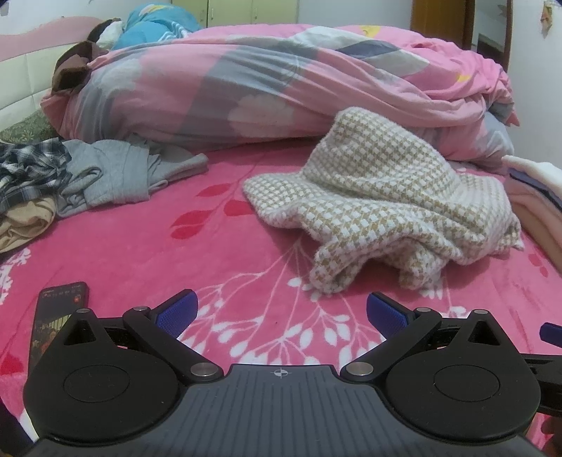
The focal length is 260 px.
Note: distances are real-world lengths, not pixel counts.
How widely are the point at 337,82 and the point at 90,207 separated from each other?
17.82 inches

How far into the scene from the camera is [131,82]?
0.386m

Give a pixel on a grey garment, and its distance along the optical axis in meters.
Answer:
(119, 172), 0.385 meters

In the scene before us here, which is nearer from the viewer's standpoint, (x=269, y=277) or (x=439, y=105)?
(x=269, y=277)

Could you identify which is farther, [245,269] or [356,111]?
[356,111]

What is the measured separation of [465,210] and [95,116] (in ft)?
2.236

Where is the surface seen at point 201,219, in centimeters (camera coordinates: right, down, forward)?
(-10.1, -2.4, 33.6)

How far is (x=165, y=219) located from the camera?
0.337 metres

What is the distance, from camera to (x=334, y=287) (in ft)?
0.754

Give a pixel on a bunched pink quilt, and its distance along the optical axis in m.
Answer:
(267,84), 0.389 m

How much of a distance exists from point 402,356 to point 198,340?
0.163 meters

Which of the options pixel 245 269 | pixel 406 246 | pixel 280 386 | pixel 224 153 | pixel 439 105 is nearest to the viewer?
pixel 280 386

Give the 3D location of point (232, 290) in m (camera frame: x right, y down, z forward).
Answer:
(-0.042, 0.047, 0.234)

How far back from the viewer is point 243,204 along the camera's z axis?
1.208 ft

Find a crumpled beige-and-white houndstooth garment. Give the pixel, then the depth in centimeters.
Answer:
(383, 211), 21.7 centimeters

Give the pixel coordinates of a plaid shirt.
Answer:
(28, 169)

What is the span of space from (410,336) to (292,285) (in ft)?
0.560

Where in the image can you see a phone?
(56,316)

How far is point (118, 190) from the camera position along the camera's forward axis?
14.46 inches

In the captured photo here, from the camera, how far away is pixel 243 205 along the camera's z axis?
1.191ft

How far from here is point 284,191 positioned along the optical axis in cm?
36.6

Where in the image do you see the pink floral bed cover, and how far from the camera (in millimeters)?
(211,260), 271 millimeters

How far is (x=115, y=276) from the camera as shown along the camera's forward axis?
0.253m
